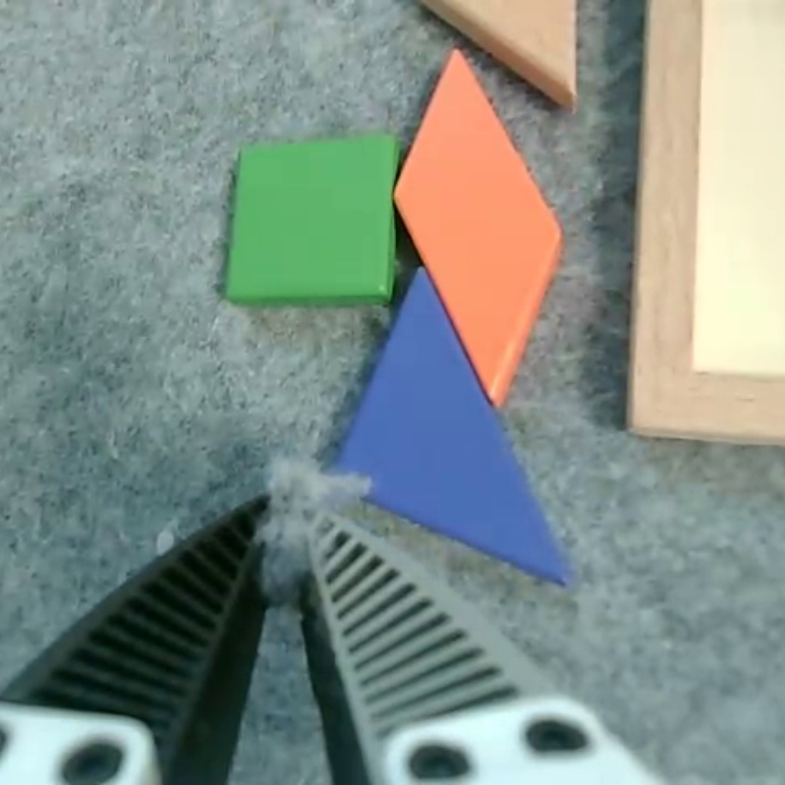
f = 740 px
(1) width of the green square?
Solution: 3.6 centimetres.
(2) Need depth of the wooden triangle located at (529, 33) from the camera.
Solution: 14.8 centimetres.
